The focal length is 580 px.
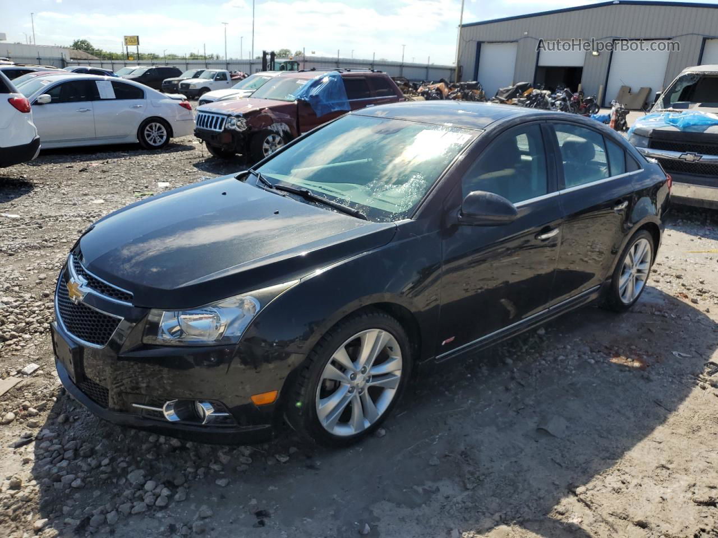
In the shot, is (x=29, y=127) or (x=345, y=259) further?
(x=29, y=127)

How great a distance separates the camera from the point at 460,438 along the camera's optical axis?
10.6ft

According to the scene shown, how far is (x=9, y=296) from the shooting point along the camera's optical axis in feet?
15.5

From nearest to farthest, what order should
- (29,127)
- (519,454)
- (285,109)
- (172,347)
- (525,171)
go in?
(172,347) → (519,454) → (525,171) → (29,127) → (285,109)

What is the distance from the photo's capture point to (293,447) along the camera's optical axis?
122 inches

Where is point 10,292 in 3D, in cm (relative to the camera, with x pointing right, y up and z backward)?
(-289, -19, -483)

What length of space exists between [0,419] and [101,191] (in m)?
6.13

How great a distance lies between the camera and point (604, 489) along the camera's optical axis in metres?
2.90

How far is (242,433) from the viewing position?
8.75 feet

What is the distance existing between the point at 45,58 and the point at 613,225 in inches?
1650

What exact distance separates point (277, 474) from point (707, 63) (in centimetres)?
3301

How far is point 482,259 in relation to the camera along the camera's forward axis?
3387 mm

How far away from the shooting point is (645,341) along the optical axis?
179 inches

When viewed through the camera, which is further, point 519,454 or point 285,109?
point 285,109

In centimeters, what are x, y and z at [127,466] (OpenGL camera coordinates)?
(-115, -98, -288)

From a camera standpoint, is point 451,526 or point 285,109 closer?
point 451,526

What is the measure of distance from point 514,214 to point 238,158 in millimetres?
9347

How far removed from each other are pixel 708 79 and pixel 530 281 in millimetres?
7482

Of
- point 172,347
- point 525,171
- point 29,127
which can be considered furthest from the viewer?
point 29,127

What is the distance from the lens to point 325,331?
271cm

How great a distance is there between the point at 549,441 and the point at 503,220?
1264 mm

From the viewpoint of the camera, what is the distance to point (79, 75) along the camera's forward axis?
11.5 meters

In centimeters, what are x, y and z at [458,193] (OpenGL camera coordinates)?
(57, 43, -332)
